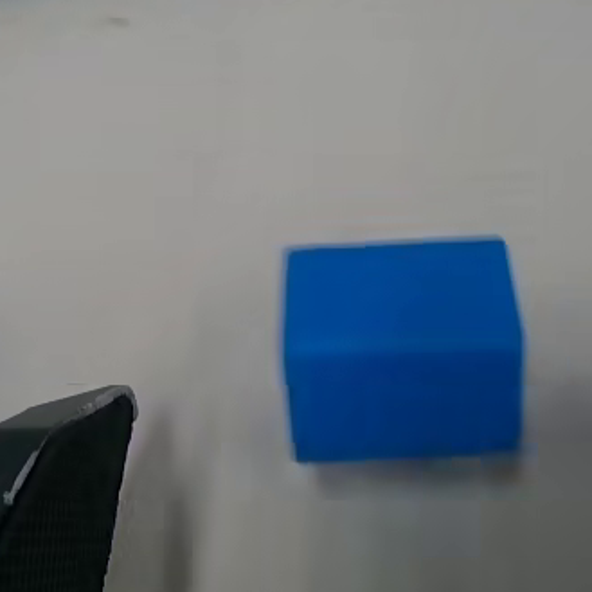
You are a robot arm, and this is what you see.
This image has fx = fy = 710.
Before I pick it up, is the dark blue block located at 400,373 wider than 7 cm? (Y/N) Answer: N
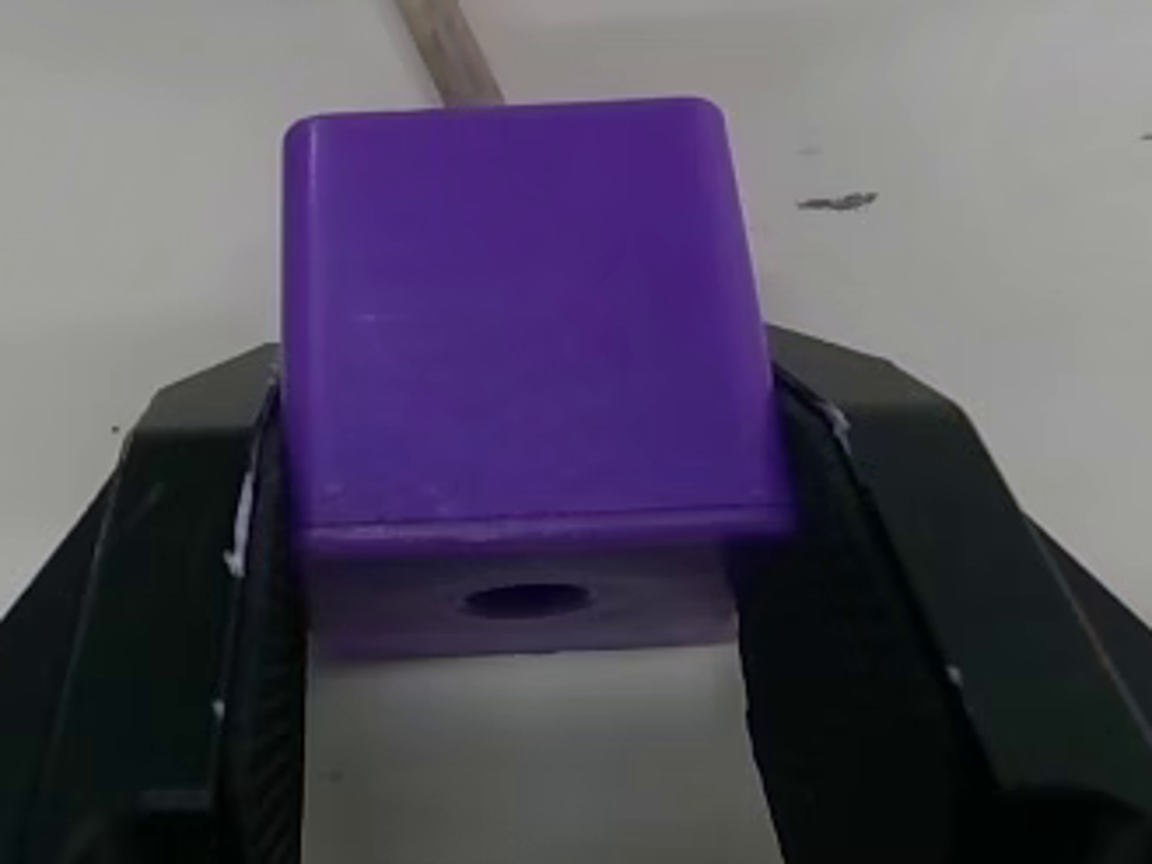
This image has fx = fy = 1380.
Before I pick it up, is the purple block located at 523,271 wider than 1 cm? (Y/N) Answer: Y
